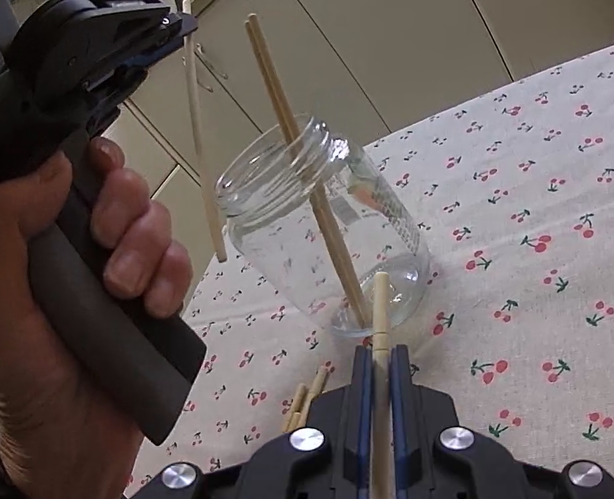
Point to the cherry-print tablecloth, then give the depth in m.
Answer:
(613,246), 0.161 m

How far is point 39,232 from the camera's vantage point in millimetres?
119

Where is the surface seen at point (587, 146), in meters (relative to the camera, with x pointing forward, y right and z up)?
(0.215, 0.178, 0.069)

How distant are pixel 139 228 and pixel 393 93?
1010 mm

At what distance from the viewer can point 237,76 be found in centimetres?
113.1

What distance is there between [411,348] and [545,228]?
101 mm

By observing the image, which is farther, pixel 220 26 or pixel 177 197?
pixel 177 197

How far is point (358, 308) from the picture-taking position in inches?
8.74

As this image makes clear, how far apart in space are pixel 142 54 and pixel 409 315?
0.21 meters

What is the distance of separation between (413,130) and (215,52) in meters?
0.92

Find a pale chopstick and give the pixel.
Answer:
(197,134)

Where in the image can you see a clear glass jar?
[322,220]

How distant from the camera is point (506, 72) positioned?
33.38 inches

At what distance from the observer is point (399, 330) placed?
22.7 centimetres

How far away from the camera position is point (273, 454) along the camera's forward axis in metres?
0.07

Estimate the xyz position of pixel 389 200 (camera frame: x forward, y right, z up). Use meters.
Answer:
(0.206, 0.042, 0.025)

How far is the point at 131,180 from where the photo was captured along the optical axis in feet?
0.47

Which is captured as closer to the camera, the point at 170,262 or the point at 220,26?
the point at 170,262

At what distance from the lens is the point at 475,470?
0.06 metres

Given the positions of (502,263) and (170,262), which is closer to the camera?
(170,262)
